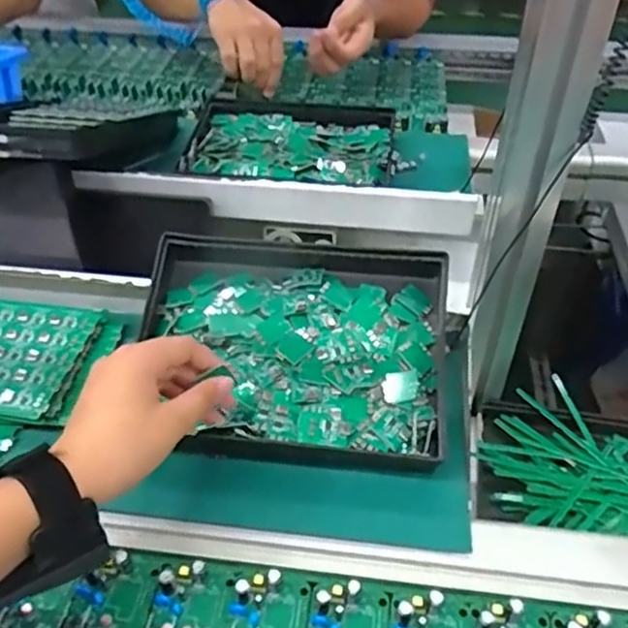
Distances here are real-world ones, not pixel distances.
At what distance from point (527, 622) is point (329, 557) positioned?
0.12 metres

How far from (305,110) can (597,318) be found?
2.824ft

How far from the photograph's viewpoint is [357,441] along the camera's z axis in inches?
17.49

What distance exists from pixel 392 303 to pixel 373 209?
17.2cm

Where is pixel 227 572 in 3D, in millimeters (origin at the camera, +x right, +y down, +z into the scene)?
(-55, 163, 421)

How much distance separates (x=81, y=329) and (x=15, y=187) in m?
0.23

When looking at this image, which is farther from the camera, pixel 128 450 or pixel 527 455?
pixel 527 455

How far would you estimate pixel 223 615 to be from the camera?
39.9 centimetres

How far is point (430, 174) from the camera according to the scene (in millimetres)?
754

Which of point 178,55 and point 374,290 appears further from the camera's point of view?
point 178,55

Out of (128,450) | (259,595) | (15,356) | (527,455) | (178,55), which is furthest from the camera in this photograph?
(178,55)

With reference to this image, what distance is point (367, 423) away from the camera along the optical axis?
0.45 m

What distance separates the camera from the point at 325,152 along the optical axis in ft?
2.40

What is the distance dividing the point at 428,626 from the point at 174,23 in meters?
0.96

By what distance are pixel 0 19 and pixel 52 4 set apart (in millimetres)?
99

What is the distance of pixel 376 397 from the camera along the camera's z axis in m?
0.46

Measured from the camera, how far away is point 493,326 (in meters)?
0.56

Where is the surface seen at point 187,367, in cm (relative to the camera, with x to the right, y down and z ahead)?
(-7.9, 3.3, 41.4)

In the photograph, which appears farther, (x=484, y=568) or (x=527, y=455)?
(x=527, y=455)

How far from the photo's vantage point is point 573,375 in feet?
4.76

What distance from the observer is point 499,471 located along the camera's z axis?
56.5 centimetres

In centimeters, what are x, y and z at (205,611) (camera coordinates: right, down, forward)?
(-6.5, 18.0, 40.3)

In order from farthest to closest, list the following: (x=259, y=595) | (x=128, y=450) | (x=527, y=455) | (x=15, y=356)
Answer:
(x=527, y=455) > (x=15, y=356) > (x=259, y=595) > (x=128, y=450)
